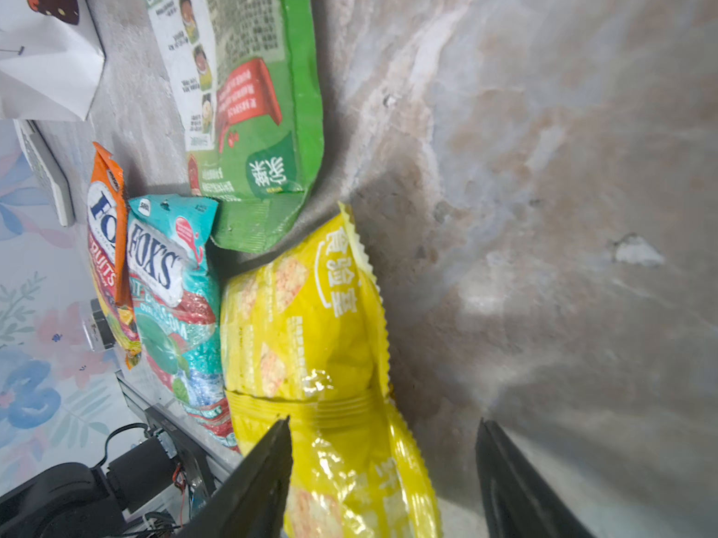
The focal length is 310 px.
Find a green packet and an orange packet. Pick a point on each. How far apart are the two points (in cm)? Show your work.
Green packet: at (234, 33), depth ≈ 10.6 cm
Orange packet: at (105, 200), depth ≈ 24.3 cm
Gap in the image plane ≈ 17.0 cm
Depth gap = 24.3 − 10.6 = 13.7 cm
Distance = √(gap in the image plane² + depth gap²) = √(17.0² + 13.7²) = 21.8 cm
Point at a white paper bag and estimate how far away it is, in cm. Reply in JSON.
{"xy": [34, 54], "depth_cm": 21.2}
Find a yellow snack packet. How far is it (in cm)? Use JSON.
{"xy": [305, 356], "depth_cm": 10.2}
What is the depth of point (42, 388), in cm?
53.5
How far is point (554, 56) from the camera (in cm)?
6.9
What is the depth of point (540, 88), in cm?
7.2
